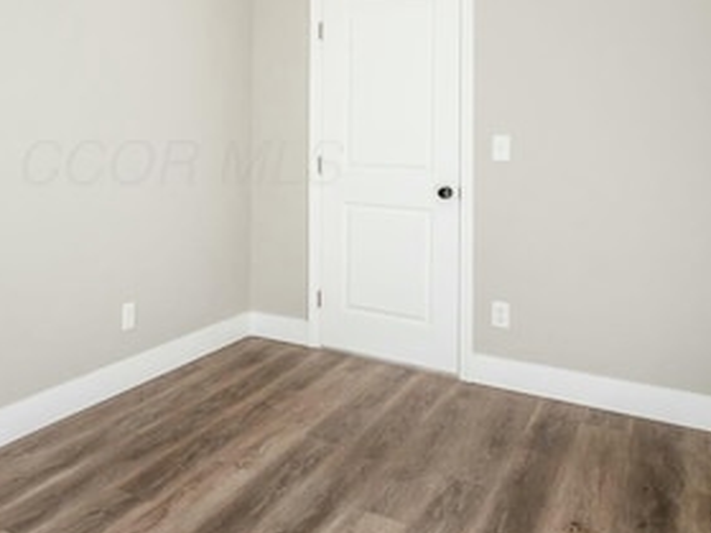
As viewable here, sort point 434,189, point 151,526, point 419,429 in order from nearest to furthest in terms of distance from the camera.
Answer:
point 151,526
point 419,429
point 434,189

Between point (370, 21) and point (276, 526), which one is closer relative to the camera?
point (276, 526)

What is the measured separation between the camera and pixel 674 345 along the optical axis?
12.4 feet

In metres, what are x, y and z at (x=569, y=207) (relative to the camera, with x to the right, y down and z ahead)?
(0.95, -0.30, 3.85)

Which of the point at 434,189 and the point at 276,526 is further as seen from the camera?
the point at 434,189

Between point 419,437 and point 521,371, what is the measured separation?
2.78 feet

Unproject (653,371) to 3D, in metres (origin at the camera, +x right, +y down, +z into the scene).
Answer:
(1.24, 0.42, 3.81)

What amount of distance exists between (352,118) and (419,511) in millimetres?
2186

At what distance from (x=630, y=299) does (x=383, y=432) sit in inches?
50.6

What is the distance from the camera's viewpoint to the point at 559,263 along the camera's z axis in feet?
12.8

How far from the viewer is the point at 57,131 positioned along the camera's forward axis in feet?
9.85

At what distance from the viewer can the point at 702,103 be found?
355 cm

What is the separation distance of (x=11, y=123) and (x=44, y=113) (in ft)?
0.63

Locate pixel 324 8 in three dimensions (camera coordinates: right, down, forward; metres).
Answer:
(-0.18, -1.46, 4.20)

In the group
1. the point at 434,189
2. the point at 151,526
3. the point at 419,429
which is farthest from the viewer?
the point at 434,189

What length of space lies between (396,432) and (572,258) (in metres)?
1.19

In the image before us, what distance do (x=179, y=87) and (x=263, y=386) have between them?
5.17ft

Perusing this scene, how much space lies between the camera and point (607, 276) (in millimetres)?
3826

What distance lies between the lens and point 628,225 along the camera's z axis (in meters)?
3.76

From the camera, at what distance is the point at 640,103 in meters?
3.65

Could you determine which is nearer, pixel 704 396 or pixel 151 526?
pixel 151 526

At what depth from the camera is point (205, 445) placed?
3.12m

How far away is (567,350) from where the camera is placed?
13.0ft
